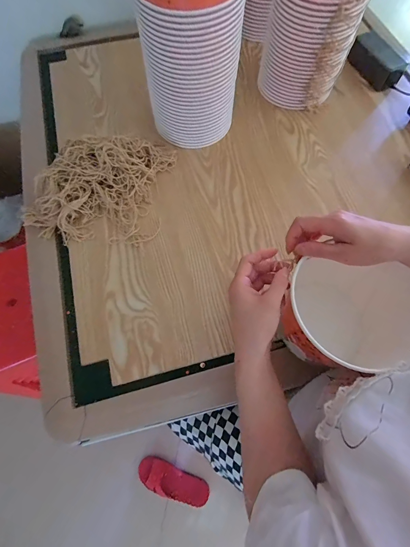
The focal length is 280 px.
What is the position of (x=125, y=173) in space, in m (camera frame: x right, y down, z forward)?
(-0.146, -0.184, 0.517)

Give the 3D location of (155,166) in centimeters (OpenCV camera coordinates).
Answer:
(-9.8, -21.0, 55.5)

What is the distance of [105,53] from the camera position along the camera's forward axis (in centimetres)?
67.6

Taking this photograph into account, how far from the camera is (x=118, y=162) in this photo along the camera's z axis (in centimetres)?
50.5

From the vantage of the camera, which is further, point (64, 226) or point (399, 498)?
point (64, 226)

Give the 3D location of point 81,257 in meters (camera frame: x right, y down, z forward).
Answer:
(-0.213, -0.027, 0.487)

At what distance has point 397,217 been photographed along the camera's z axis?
0.515 m

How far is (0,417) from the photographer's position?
120.7 centimetres

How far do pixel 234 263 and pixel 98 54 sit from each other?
2.037 ft

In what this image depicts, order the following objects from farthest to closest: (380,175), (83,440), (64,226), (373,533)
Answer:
(380,175) > (64,226) > (83,440) > (373,533)

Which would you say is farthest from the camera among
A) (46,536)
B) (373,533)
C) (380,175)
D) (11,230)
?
(46,536)

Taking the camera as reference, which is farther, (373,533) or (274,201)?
(274,201)

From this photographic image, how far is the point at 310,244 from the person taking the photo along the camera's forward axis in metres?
0.337

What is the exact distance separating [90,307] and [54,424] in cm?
17.1

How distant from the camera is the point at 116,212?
0.519 meters

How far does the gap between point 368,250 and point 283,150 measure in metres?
0.352

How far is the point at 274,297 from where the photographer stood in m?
0.327

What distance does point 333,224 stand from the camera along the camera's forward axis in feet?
1.043

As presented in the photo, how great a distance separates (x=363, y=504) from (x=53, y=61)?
0.966 metres

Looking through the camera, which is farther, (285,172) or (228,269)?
(285,172)

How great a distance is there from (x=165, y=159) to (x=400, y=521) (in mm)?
575

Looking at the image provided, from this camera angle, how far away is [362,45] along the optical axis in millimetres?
615

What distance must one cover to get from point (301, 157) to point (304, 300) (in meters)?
0.303
